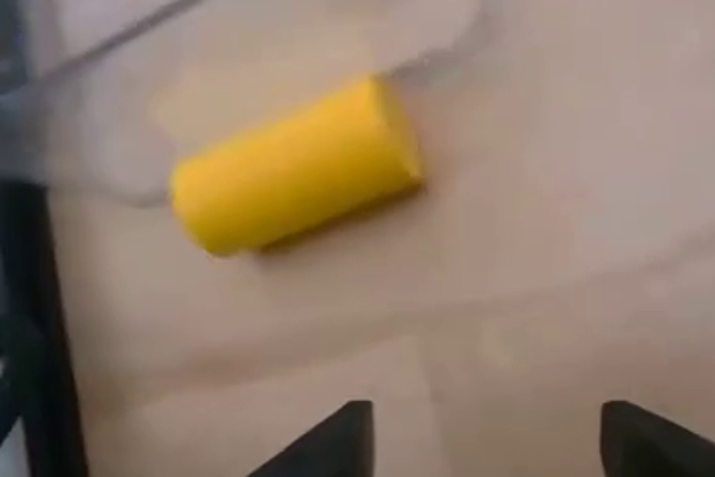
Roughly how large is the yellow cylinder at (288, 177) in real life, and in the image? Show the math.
Real size ~ 6.4 cm
Endpoints: (185, 224), (404, 126)
Apparent size = sqrt((404 - 185)**2 + (224 - 126)**2) = 240 px
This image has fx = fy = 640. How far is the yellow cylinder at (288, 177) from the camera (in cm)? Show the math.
Depth = focal length * real size / apparent size = 640 * 6.4 / 240 = 17.1 cm
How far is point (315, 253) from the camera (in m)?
0.180
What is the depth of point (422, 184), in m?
0.170
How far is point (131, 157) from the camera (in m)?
0.202
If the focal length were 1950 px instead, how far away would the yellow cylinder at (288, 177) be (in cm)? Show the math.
Depth = focal length * real size / apparent size = 1950 * 6.4 / 240 = 52.0 cm
